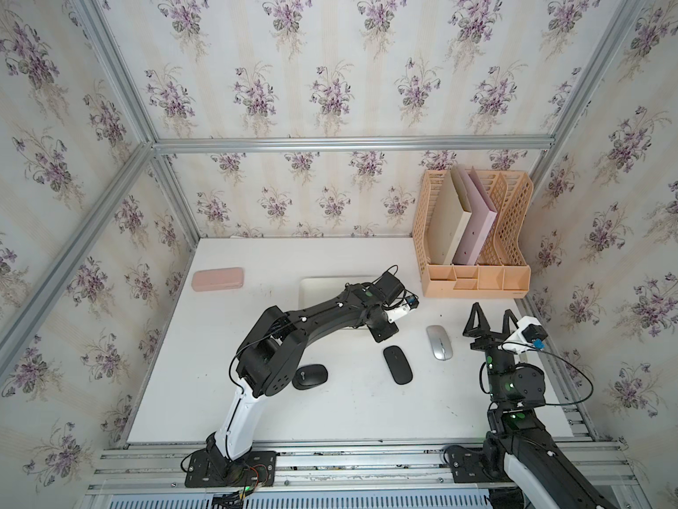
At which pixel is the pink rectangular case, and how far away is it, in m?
(233, 278), 1.090 m
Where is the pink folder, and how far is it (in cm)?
(483, 212), 89.6 cm
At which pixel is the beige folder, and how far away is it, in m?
(449, 210), 1.025 m
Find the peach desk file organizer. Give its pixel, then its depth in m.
(501, 269), 1.024 m
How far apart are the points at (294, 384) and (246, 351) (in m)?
0.347
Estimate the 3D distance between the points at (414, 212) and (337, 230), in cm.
29.7
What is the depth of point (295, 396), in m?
0.856
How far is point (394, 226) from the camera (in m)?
1.243
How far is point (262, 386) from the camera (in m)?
0.525
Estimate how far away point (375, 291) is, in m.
0.747
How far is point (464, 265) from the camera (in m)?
1.045
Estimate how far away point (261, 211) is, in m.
1.183
